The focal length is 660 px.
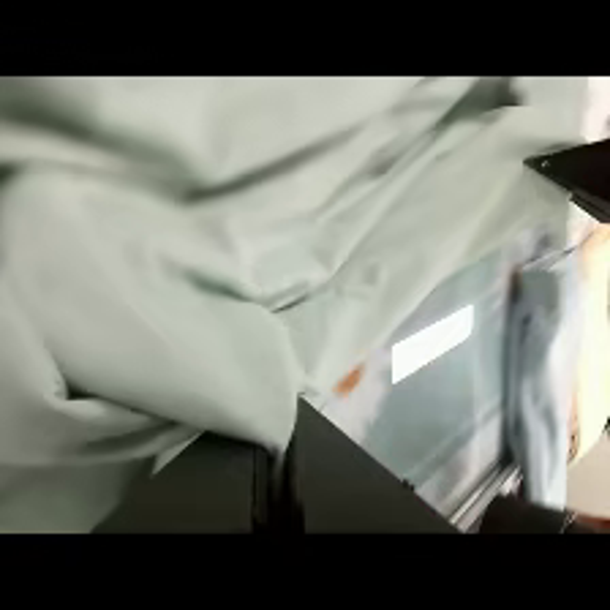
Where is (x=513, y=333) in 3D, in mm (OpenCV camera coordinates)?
(235, 18, 670)

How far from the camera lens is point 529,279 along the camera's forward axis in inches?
25.66

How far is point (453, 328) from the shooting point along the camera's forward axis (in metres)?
0.551

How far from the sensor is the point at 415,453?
52.5 cm

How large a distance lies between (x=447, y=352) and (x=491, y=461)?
178 millimetres

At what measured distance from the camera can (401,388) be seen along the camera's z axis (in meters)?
0.494

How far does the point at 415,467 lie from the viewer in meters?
0.527

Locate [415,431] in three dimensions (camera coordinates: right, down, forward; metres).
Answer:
(0.104, 0.092, 0.521)

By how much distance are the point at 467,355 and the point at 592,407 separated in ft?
1.401

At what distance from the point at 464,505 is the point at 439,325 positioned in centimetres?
19.6

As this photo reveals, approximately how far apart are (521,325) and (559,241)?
0.124 meters

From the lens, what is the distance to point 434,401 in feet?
1.782

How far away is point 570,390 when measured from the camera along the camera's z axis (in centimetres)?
73.1

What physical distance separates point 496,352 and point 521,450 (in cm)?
13.2

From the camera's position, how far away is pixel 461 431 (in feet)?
1.952

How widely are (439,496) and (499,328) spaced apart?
0.178 meters

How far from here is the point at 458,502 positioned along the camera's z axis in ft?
1.991

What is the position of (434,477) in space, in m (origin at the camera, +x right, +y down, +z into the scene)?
(0.128, 0.139, 0.559)
